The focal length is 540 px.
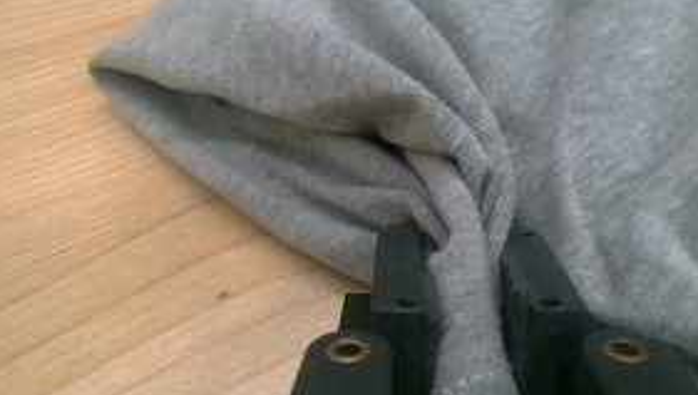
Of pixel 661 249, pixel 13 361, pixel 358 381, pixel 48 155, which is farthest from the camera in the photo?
pixel 48 155

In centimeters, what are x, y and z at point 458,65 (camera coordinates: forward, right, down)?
(10.6, 2.2, -2.6)

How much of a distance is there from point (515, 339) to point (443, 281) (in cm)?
1.5

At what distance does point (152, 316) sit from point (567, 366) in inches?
3.18

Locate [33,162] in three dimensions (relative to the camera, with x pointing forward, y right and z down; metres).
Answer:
(0.136, -0.075, -0.008)

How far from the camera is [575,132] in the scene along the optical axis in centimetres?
10.1

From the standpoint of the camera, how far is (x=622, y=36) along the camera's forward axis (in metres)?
0.114

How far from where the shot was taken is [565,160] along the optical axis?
97 millimetres

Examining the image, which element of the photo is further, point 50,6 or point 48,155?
point 50,6

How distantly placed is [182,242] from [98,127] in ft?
0.133

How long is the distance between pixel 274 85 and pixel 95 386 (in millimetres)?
66

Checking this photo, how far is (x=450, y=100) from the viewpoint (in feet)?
0.338

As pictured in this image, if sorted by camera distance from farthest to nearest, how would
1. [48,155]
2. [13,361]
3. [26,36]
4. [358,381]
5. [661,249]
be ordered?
[26,36] > [48,155] > [13,361] > [661,249] > [358,381]

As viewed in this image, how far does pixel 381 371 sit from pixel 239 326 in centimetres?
5.2

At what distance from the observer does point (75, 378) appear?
4.11 inches

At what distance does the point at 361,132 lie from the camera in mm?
109

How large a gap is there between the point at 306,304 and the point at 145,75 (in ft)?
0.195

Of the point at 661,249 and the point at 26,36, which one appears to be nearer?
the point at 661,249

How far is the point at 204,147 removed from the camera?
0.374ft

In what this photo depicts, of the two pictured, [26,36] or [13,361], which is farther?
[26,36]

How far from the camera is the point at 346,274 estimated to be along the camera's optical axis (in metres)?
0.097

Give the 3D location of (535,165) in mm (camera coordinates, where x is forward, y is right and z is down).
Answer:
(102, 36, -6)

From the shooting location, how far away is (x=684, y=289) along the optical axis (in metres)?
0.082
